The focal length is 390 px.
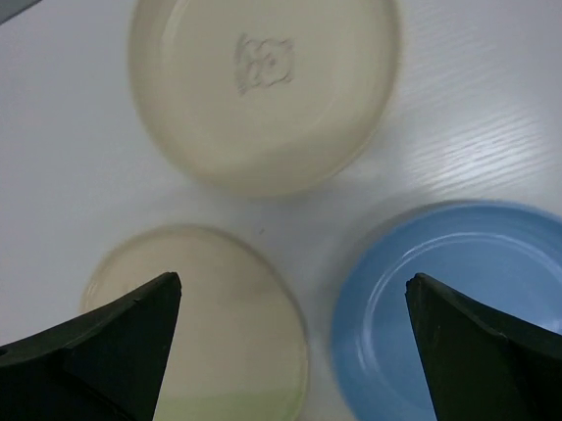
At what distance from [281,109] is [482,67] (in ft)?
0.459

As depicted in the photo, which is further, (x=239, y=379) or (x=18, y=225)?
(x=18, y=225)

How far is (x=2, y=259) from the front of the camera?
37.6cm

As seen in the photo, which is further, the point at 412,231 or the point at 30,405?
the point at 412,231

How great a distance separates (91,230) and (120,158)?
0.233 feet

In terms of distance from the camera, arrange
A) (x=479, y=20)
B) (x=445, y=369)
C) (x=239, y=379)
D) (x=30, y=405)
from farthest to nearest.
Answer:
1. (x=239, y=379)
2. (x=479, y=20)
3. (x=445, y=369)
4. (x=30, y=405)

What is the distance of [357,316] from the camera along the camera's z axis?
277 millimetres

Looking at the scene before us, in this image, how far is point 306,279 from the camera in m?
0.297

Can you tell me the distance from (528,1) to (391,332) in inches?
9.44

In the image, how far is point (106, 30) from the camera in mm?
324

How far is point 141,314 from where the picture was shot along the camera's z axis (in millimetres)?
112

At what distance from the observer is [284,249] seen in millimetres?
300

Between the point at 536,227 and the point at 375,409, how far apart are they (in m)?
0.173

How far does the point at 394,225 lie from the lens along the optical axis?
276mm

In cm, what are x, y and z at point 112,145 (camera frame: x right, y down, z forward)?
(-14.2, -5.5, 33.2)

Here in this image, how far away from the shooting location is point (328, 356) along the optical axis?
29.8cm

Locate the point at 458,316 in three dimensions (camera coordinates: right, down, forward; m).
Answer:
(0.047, 0.028, 0.099)

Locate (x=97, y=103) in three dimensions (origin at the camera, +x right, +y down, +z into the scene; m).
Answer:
(-0.153, -0.090, 0.332)

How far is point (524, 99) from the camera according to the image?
0.247 m

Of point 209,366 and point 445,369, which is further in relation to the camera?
point 209,366

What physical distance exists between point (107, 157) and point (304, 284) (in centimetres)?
19.8

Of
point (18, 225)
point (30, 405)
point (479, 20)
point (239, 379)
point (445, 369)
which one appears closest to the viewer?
point (30, 405)

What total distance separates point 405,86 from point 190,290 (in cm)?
22.7
